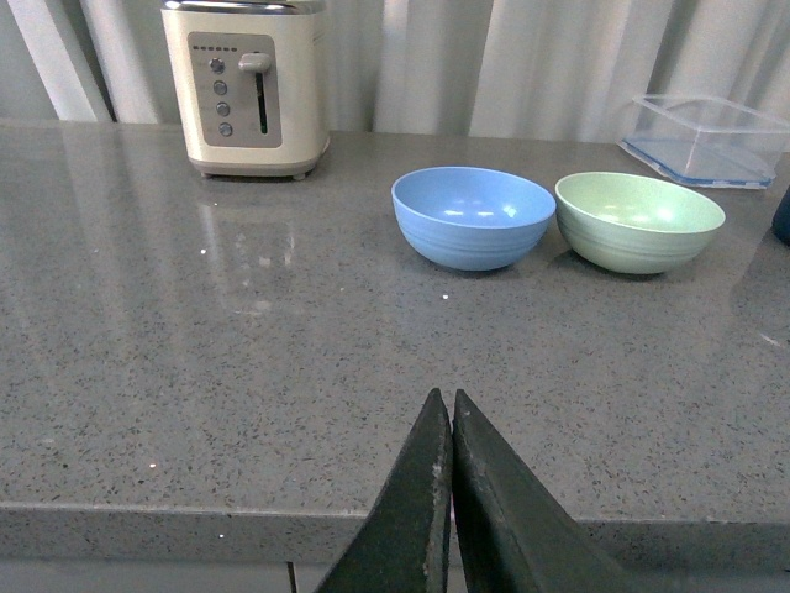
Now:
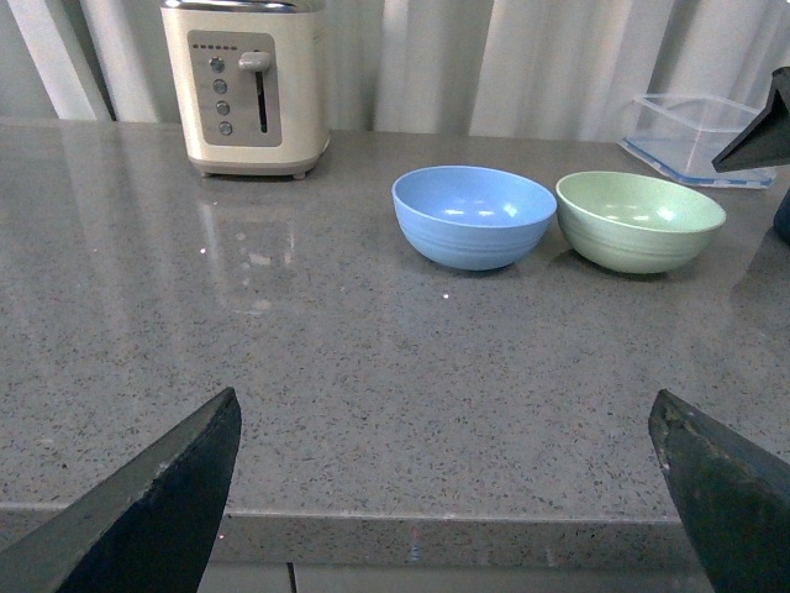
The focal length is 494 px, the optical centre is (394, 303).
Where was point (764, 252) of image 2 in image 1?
[763, 253]
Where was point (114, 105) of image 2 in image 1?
[114, 106]
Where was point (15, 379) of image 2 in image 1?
[16, 380]
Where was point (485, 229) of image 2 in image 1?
[484, 229]
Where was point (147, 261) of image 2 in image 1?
[147, 262]
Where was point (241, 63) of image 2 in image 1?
[241, 64]
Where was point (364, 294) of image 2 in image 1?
[364, 295]
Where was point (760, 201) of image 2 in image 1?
[759, 202]
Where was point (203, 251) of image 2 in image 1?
[203, 252]
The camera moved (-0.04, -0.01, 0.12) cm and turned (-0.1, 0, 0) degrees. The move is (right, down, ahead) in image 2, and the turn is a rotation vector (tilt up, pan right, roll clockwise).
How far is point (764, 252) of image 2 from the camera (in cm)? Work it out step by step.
In image 1: (763, 253)
Lens distortion: small
With the camera's turn undone = (763, 253) rotated by (0.1, 0, 0) degrees = (763, 252)
Shift in x = 763 - 764 = -1 px, too small to triangulate
Depth: about 47.5 cm
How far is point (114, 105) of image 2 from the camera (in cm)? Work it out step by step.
In image 1: (114, 106)
Lens distortion: small
With the camera's turn undone = (114, 106) rotated by (0.1, 0, 0) degrees = (114, 105)
Shift in x = 114 - 114 = 0 px, too small to triangulate
Depth: about 78.8 cm
